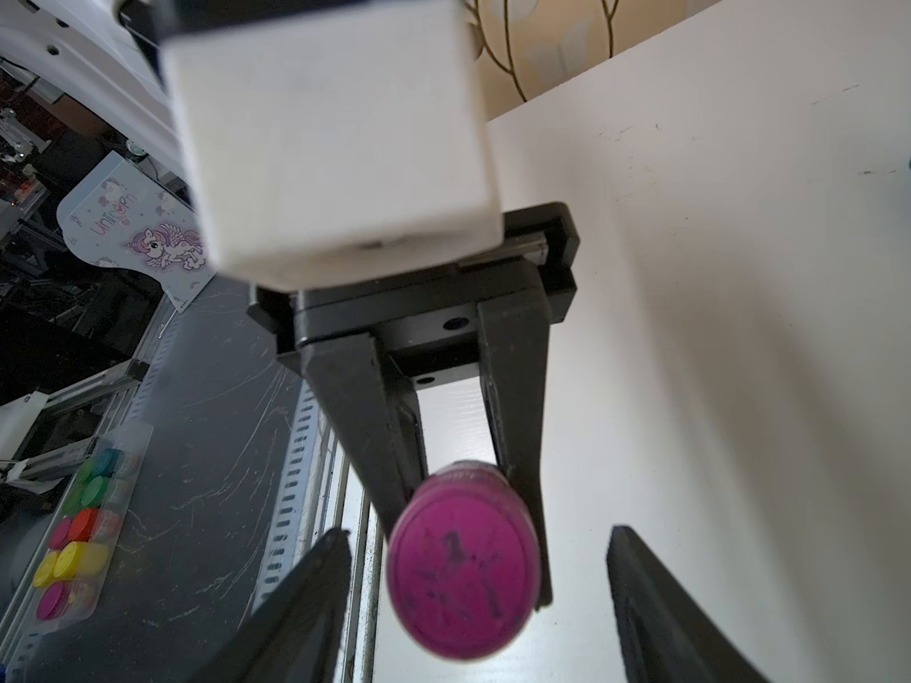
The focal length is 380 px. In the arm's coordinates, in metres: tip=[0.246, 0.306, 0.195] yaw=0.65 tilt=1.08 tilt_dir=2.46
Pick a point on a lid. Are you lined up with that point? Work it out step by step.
Lid: pixel (464, 584)
Where the gripper would land if lowered straight down: (473, 554)
Offset right in the picture ≈ 0.003 m
Offset up in the picture ≈ -0.006 m
Picture right, in the arm's axes = (cos(yaw), sin(yaw)) = (cos(0.65), sin(0.65)) = (0.796, 0.605)
Picture up, in the arm's axes = (-sin(yaw), cos(yaw)) = (-0.605, 0.796)
Move = offset right × picture right + offset up × picture up = 0.003 × (0.796, 0.605) + (-0.006) × (-0.605, 0.796) = (0.006, -0.003) m
New position = tip + move = (0.246, 0.306) + (0.006, -0.003) = (0.252, 0.303) m
Distance to move = √(0.006² + (-0.003)²) = 0.007 m
Lined up (within 0.02 m)? 0.007 < 0.02, so yes
